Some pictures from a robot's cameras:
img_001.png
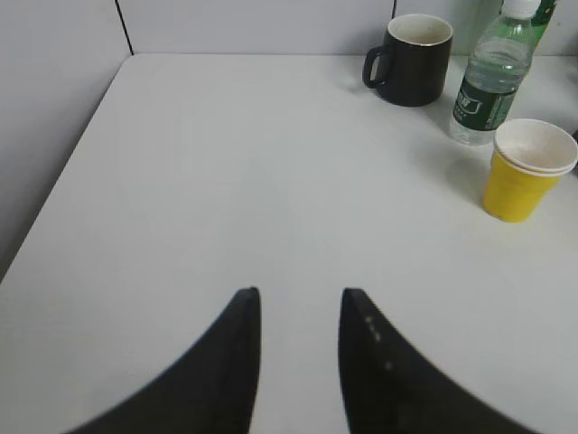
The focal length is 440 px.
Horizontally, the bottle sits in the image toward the right.
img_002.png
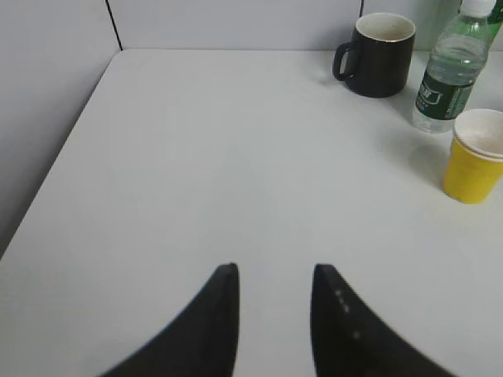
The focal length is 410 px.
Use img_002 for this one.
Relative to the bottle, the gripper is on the left.
